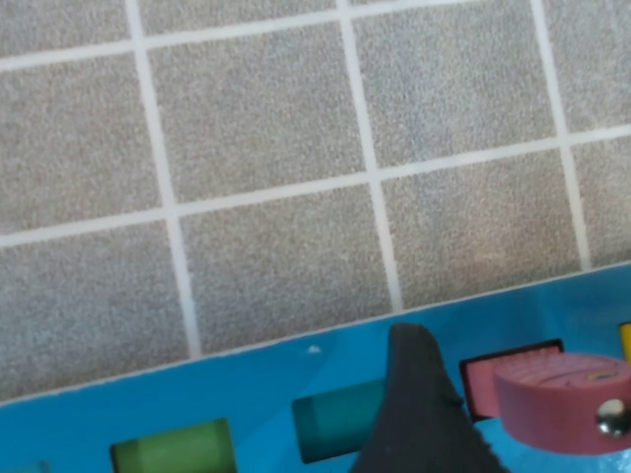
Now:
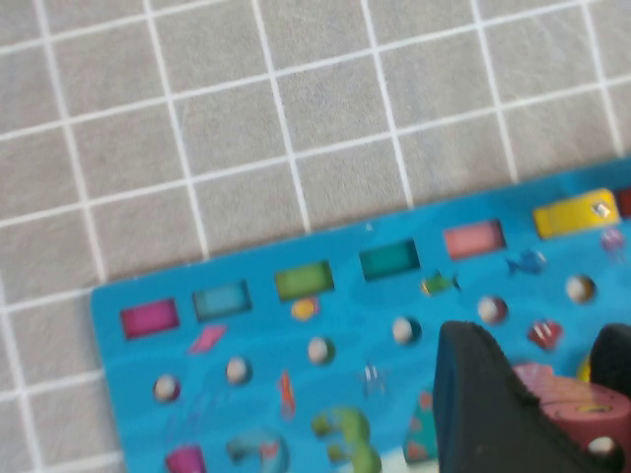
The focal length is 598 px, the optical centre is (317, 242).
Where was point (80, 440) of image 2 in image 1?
out of view
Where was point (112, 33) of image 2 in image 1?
out of view
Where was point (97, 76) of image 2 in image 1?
out of view
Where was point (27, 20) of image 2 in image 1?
out of view
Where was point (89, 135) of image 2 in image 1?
out of view
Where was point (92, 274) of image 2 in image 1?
out of view
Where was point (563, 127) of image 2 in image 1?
out of view
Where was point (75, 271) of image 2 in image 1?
out of view
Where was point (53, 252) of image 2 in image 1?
out of view
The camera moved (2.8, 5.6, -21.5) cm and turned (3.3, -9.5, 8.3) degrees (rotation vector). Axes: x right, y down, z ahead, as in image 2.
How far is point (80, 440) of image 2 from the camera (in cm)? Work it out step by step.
Match in image 1: out of view, so can't triangulate
Estimated depth: about 33.8 cm
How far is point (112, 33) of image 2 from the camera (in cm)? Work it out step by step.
Match in image 1: out of view, so can't triangulate
Estimated depth: about 36.5 cm
